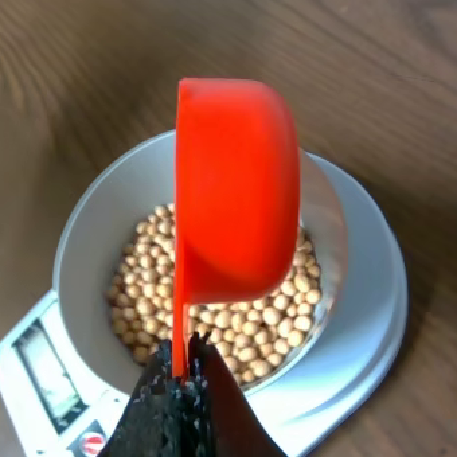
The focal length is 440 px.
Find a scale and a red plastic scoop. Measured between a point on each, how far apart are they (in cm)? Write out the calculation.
Scale: pixel (63, 406), depth ≈ 23.2 cm
Red plastic scoop: pixel (237, 145), depth ≈ 10.1 cm
Difference across the image ≈ 13.5 cm
Depth difference = 23.2 − 10.1 = 13.1 cm
Distance = √(difference across the image² + depth difference²) = √(13.5² + 13.1²) = 18.8 cm
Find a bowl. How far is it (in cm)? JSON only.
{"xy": [132, 186], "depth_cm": 21.1}
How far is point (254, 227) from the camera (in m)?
0.099
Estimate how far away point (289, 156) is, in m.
0.104
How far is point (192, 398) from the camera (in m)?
0.077
